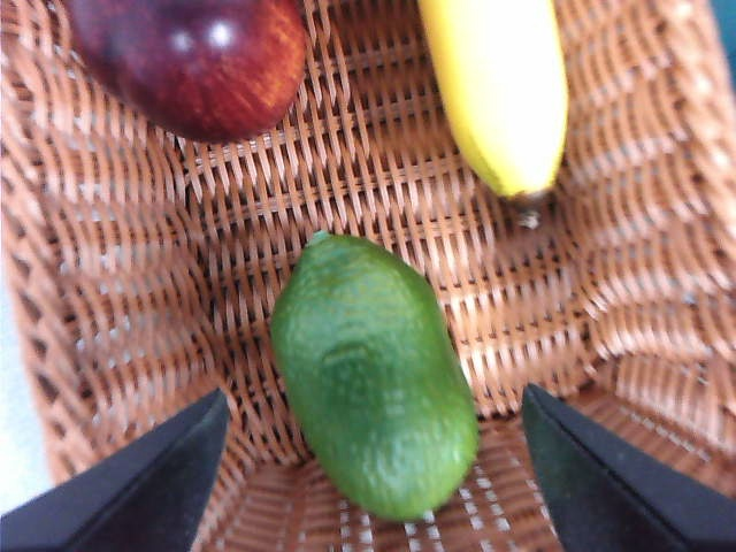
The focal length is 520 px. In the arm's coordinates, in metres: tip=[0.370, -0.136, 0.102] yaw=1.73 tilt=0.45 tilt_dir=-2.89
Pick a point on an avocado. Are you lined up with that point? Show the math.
Avocado: at (370, 374)
Where the gripper would land: (383, 393)
Error right in the picture ≈ -0.003 m
Error up in the picture ≈ 0.006 m
Picture right, in the arm's axes = (cos(yaw), sin(yaw)) = (cos(1.73), sin(1.73)) = (-0.159, 0.987)
Picture up, in the arm's axes = (-sin(yaw), cos(yaw)) = (-0.987, -0.159)
Move = error right · picture right + error up · picture up = -0.003 · (-0.159, 0.987) + 0.006 · (-0.987, -0.159) = (-0.005, -0.004) m
Target = tip + move = (0.370, -0.136) + (-0.005, -0.004) = (0.365, -0.140) m
Distance to move = √((-0.005)² + (-0.004)²) = 0.006 m
Lined up (within 0.02 m)? 0.006 < 0.02, so yes
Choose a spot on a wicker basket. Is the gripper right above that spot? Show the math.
Wicker basket: at (644, 289)
Where the gripper would land: (383, 393)
Error right in the picture ≈ 0.081 m
Error up in the picture ≈ 0.029 m
Picture right, in the arm's axes = (cos(yaw), sin(yaw)) = (cos(1.73), sin(1.73)) = (-0.159, 0.987)
Picture up, in the arm's axes = (-sin(yaw), cos(yaw)) = (-0.987, -0.159)
Move = error right · picture right + error up · picture up = 0.081 · (-0.159, 0.987) + 0.029 · (-0.987, -0.159) = (-0.042, 0.075) m
Target = tip + move = (0.370, -0.136) + (-0.042, 0.075) = (0.328, -0.061) m
Distance to move = √((-0.042)² + 0.075²) = 0.086 m
Lined up (within 0.02 m)? 0.086 ≥ 0.02, so no
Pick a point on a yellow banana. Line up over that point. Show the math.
Yellow banana: at (500, 86)
Where the gripper would land: (383, 393)
Error right in the picture ≈ 0.035 m
Error up in the picture ≈ 0.088 m
Picture right, in the arm's axes = (cos(yaw), sin(yaw)) = (cos(1.73), sin(1.73)) = (-0.159, 0.987)
Picture up, in the arm's axes = (-sin(yaw), cos(yaw)) = (-0.987, -0.159)
Move = error right · picture right + error up · picture up = 0.035 · (-0.159, 0.987) + 0.088 · (-0.987, -0.159) = (-0.092, 0.021) m
Target = tip + move = (0.370, -0.136) + (-0.092, 0.021) = (0.278, -0.115) m
Distance to move = √((-0.092)² + 0.021²) = 0.094 m
Lined up to begin with (within 0.02 m)? 0.094 ≥ 0.02, so no
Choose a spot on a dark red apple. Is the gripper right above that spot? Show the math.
Dark red apple: at (190, 63)
Where the gripper would land: (383, 393)
Error right in the picture ≈ -0.050 m
Error up in the picture ≈ 0.089 m
Picture right, in the arm's axes = (cos(yaw), sin(yaw)) = (cos(1.73), sin(1.73)) = (-0.159, 0.987)
Picture up, in the arm's axes = (-sin(yaw), cos(yaw)) = (-0.987, -0.159)
Move = error right · picture right + error up · picture up = -0.050 · (-0.159, 0.987) + 0.089 · (-0.987, -0.159) = (-0.080, -0.064) m
Target = tip + move = (0.370, -0.136) + (-0.080, -0.064) = (0.290, -0.200) m
Distance to move = √((-0.080)² + (-0.064)²) = 0.102 m
Lined up (within 0.02 m)? 0.102 ≥ 0.02, so no
